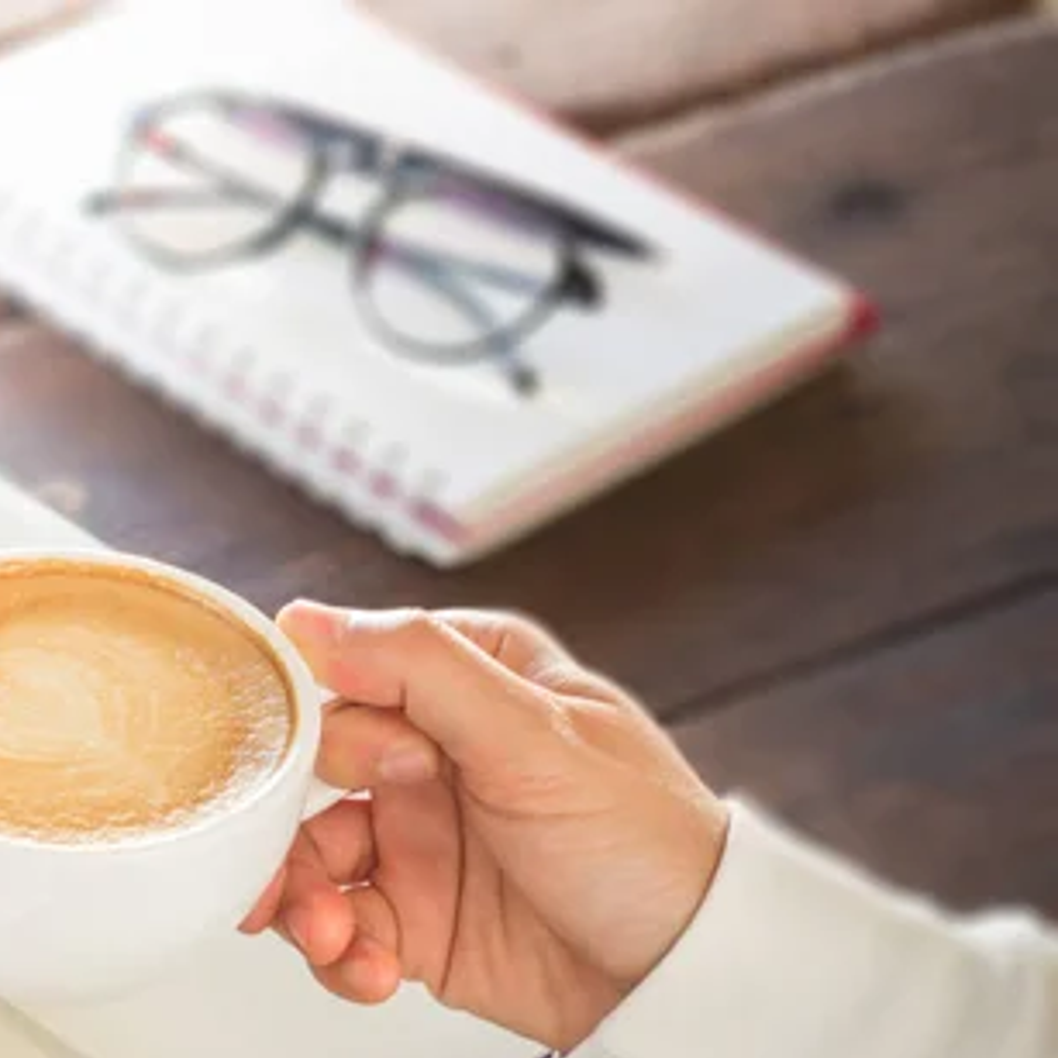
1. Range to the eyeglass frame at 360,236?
106.0 centimeters
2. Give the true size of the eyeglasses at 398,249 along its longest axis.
13.7 centimeters
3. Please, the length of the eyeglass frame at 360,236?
13.8 centimeters
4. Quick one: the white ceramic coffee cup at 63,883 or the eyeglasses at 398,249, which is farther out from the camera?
the eyeglasses
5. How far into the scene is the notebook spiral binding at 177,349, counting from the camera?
101.8 centimeters
